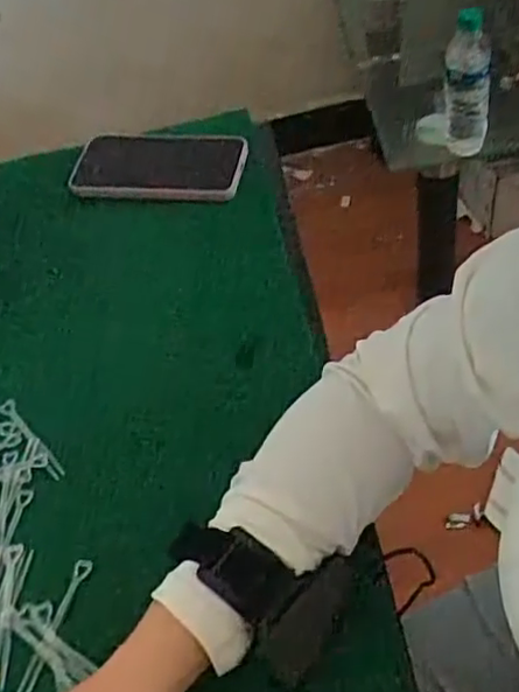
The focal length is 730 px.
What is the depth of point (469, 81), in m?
1.05
